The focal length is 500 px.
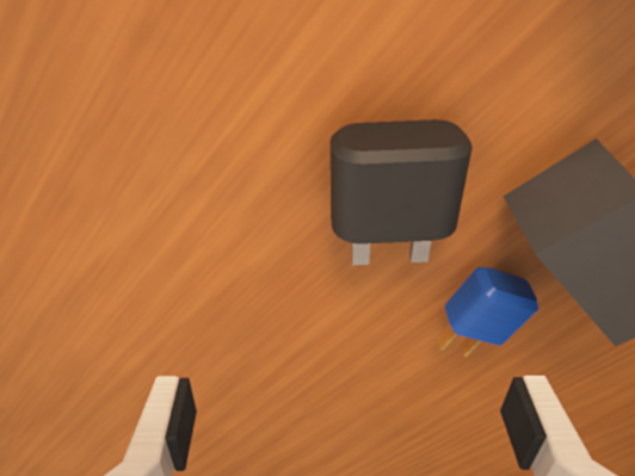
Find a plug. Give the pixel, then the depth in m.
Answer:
[398, 184], 0.151 m

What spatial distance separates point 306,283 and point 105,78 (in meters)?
0.110

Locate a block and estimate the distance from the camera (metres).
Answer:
(606, 243), 0.159 metres

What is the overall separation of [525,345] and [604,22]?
0.156m

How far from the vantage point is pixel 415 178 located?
0.150 meters

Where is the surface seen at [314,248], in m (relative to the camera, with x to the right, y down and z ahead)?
(-0.001, 0.004, 0.199)

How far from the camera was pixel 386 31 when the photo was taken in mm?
143

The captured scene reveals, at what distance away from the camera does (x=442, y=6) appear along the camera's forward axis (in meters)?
0.139

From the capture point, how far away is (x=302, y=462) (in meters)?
0.318

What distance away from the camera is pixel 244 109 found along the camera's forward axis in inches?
6.19

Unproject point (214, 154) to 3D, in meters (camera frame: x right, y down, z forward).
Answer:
(-0.035, -0.029, 0.168)

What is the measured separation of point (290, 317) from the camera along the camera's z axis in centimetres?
22.6

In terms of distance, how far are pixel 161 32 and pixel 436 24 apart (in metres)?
0.080

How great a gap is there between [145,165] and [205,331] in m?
0.091

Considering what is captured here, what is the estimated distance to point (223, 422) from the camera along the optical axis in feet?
0.930

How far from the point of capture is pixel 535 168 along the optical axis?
0.177m
